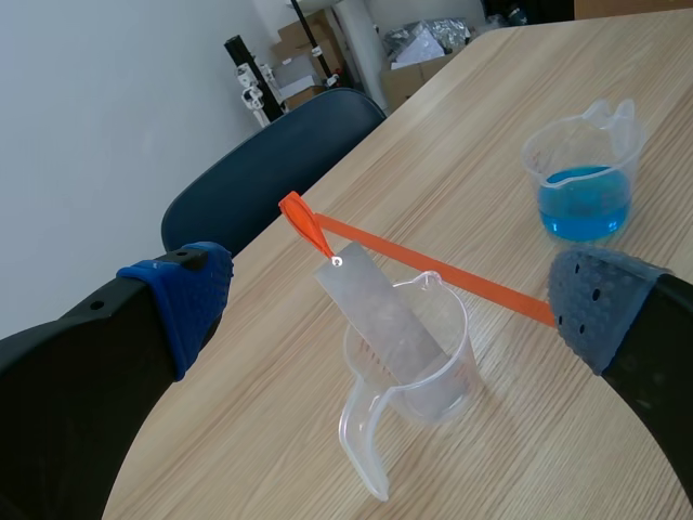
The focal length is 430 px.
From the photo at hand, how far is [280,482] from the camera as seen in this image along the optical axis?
354mm

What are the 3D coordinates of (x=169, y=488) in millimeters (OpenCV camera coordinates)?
(-169, 206, 394)

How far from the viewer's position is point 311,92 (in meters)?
2.203

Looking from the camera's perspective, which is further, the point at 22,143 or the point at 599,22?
the point at 22,143

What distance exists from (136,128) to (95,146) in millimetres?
158

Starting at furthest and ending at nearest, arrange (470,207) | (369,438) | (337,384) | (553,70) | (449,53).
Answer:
(449,53), (553,70), (470,207), (337,384), (369,438)

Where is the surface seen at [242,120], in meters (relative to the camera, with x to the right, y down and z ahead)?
(-0.479, -0.651, 1.881)

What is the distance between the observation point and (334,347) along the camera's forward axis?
433 millimetres

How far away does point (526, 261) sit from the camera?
0.407m

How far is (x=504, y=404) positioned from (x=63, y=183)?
4.169 feet

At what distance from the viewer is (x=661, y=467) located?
26.0 centimetres

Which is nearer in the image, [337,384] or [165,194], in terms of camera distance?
[337,384]

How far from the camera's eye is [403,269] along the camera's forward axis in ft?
1.532

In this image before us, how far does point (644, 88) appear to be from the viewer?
1.672 ft

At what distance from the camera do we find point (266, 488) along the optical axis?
356 mm

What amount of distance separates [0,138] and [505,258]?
1.243m

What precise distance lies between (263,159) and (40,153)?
0.790 m

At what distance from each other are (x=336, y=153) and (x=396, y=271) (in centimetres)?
34.4

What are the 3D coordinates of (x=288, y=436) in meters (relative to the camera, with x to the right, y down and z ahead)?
(-0.055, 0.152, 0.382)

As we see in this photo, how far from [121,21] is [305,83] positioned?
1.061 meters

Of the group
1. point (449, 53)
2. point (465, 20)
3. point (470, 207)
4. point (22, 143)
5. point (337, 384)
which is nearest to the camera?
point (337, 384)

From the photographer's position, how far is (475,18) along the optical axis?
2259mm

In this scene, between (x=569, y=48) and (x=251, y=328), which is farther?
(x=569, y=48)
